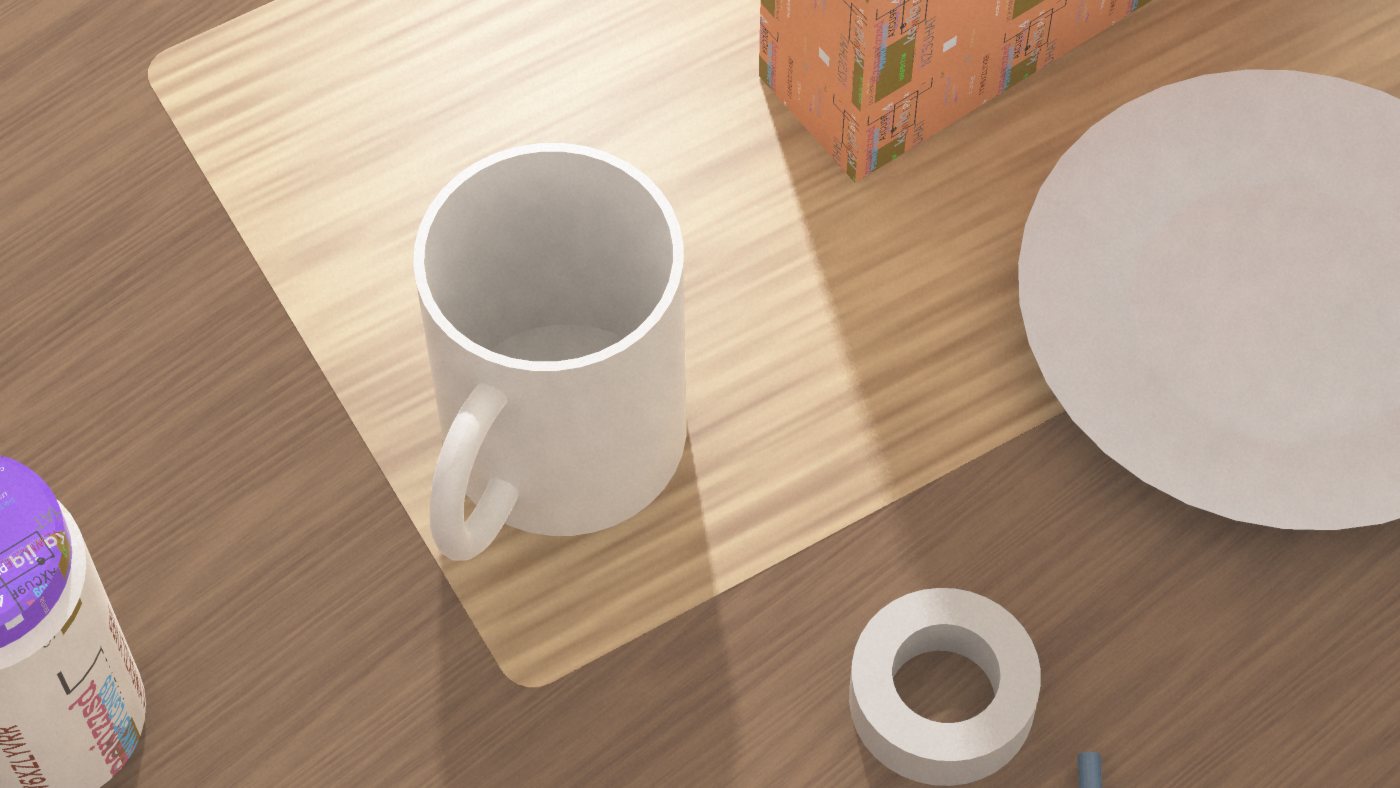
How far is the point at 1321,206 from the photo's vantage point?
95.6cm

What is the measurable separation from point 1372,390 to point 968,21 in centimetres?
17.4

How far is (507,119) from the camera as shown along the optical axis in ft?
3.215

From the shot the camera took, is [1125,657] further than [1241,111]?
No

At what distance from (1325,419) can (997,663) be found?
0.142 meters

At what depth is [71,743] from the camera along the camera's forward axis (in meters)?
0.824

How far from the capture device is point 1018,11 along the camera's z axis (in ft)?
3.105

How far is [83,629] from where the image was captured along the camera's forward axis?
79.1 centimetres

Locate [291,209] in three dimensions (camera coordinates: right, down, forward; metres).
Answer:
(-0.135, -0.061, 0.962)

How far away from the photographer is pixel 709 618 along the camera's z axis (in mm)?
888

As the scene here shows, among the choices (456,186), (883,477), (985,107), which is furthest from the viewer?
(985,107)

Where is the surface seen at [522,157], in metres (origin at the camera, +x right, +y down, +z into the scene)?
(-0.052, -0.069, 0.851)

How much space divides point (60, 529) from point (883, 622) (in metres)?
0.246

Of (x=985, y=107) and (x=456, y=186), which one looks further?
(x=985, y=107)

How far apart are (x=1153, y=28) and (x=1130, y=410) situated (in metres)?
0.159

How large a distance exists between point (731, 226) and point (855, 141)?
5.0cm

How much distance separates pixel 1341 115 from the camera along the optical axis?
0.963 metres

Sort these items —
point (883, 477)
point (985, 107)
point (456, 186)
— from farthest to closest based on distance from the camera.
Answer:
point (985, 107) → point (883, 477) → point (456, 186)

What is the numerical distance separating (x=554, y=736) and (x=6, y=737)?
0.162 m

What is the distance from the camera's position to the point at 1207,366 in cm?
92.6

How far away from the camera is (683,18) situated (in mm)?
1001

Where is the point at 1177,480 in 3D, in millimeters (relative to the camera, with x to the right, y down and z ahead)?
(147, 27, 893)
